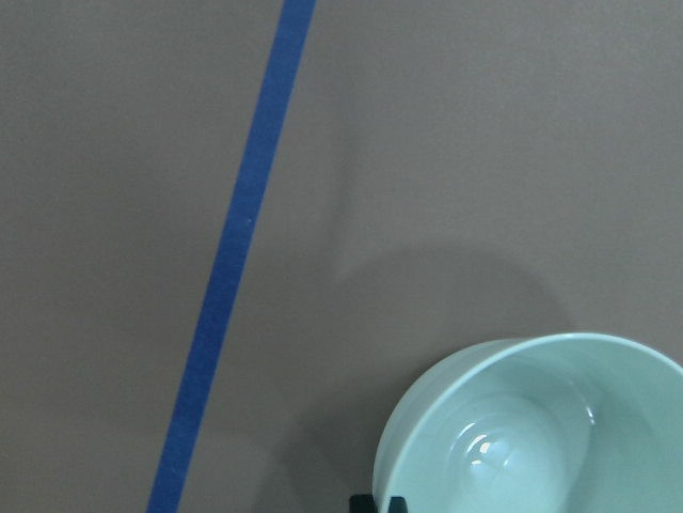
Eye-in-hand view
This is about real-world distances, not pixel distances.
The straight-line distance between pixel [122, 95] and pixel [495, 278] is 15.7 cm.
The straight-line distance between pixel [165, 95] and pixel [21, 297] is 8.9 cm.
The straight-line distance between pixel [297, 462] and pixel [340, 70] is 15.0 cm.
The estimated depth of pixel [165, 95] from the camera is 18.1 cm.
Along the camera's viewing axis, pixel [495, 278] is 19.7 cm out.
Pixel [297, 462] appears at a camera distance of 19.1 cm.
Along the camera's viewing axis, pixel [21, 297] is 17.8 cm out.
